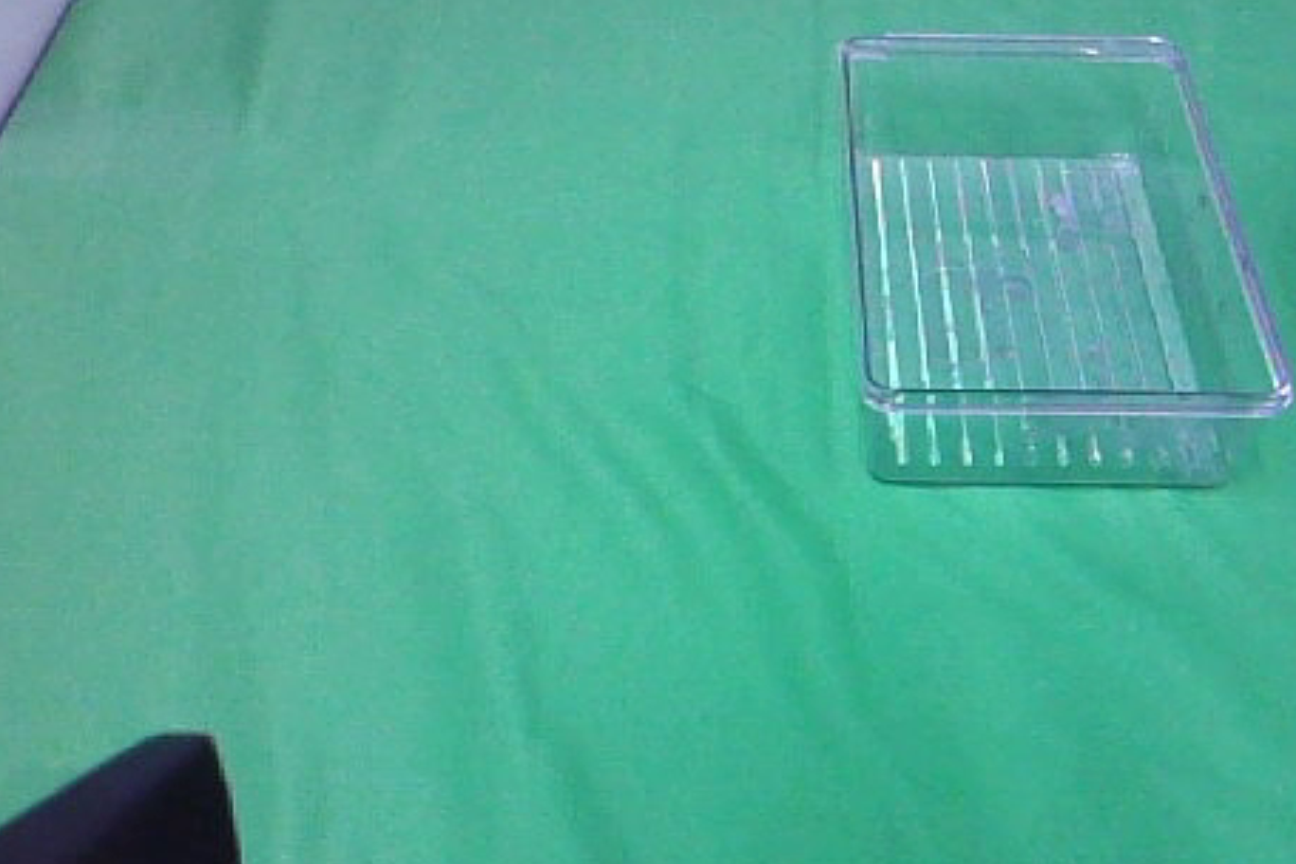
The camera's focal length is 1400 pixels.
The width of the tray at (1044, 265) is 144mm.
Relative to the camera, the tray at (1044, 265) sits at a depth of 539mm.
